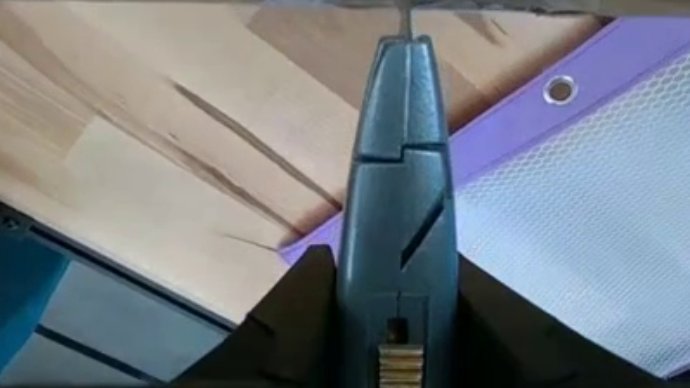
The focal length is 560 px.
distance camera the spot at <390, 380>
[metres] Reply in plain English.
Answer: In this image, the depth of the spot at <390, 380> is roughly 0.07m.
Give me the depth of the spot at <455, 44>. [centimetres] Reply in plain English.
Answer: The distance between the lens and the spot at <455, 44> is 23cm.
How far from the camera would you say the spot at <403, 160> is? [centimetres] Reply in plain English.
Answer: The spot at <403, 160> sits 8cm from the camera.
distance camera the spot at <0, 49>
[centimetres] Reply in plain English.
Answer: The camera is separated from the spot at <0, 49> by 24cm.
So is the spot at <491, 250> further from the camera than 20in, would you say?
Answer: No.
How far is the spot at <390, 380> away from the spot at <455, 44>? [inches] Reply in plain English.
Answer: From the spot at <390, 380> to the spot at <455, 44> it is 7in.
